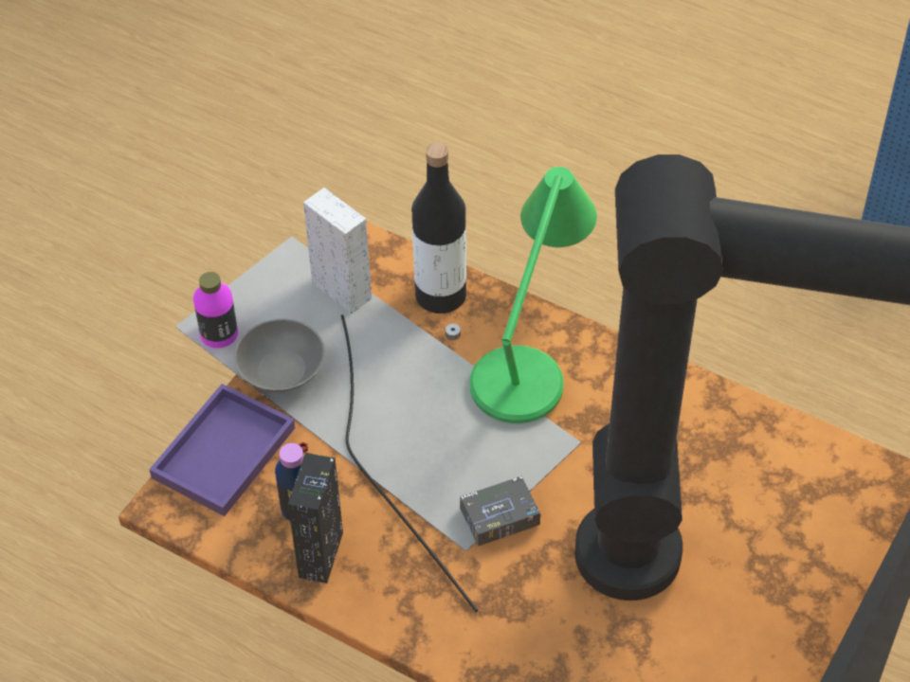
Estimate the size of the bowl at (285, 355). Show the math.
Actual size ≈ 12.7 cm
Edges: (234, 355), (324, 355)
Size in the image = 324 − 234 = 90 px
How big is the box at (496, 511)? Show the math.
Actual size ≈ 9.4 cm
Edges: (467, 522), (533, 499)
Size in the image = √((533 − 467)² + (522 − 499)²) = 70 px
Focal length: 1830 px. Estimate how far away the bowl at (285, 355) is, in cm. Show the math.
Depth = focal length × actual size / size in the image = 1830 × 12.7 / 90 = 258.2 cm
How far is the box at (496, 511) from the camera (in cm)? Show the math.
Depth = focal length × actual size / size in the image = 1830 × 9.4 / 70 = 245.7 cm
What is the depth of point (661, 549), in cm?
238.1
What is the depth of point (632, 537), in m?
2.274
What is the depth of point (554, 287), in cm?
369.0
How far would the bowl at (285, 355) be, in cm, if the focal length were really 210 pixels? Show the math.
Depth = focal length × actual size / size in the image = 210 × 12.7 / 90 = 29.6 cm
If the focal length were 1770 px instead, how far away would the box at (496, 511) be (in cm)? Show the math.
Depth = focal length × actual size / size in the image = 1770 × 9.4 / 70 = 237.7 cm
